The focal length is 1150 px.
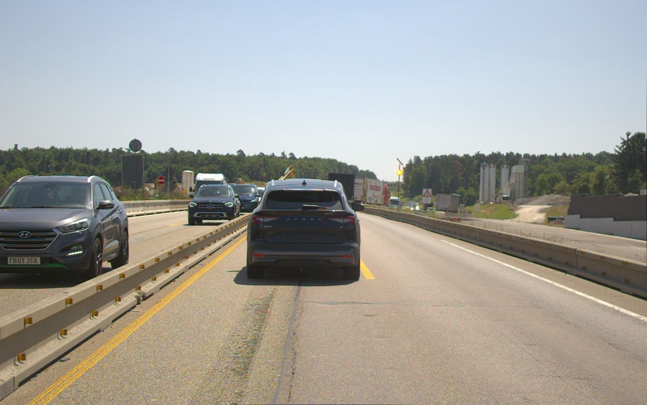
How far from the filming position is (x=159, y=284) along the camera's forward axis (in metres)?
15.9

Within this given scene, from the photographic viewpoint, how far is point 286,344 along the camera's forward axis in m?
11.0

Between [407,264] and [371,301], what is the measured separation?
737 cm

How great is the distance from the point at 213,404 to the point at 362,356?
8.51 ft

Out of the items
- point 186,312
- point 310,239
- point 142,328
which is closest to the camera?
point 142,328

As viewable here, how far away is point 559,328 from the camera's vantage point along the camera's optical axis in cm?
1272

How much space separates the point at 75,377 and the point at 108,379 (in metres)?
0.29

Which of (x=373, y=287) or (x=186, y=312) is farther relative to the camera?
(x=373, y=287)

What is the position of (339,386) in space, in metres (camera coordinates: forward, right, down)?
(8.79, 0.14, 1.42)

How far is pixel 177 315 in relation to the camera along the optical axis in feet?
43.8

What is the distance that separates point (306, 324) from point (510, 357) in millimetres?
2768

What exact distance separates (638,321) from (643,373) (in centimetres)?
428

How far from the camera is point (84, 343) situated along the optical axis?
1045 cm

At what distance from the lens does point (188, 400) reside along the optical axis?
8.10 m

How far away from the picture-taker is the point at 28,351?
28.8 feet

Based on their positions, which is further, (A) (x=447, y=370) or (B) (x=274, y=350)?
(B) (x=274, y=350)

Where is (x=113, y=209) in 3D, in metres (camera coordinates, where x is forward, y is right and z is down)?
(18.91, -3.41, 0.18)

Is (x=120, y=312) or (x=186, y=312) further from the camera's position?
(x=186, y=312)

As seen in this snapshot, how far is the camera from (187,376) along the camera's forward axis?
9.16m

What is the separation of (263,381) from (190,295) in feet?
22.6

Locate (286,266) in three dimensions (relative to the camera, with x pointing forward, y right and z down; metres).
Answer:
(17.23, -0.51, 1.01)

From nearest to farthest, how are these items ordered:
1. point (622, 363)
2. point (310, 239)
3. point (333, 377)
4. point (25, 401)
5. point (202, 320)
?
point (25, 401)
point (333, 377)
point (622, 363)
point (202, 320)
point (310, 239)

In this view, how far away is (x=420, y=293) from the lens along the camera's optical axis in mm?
16436
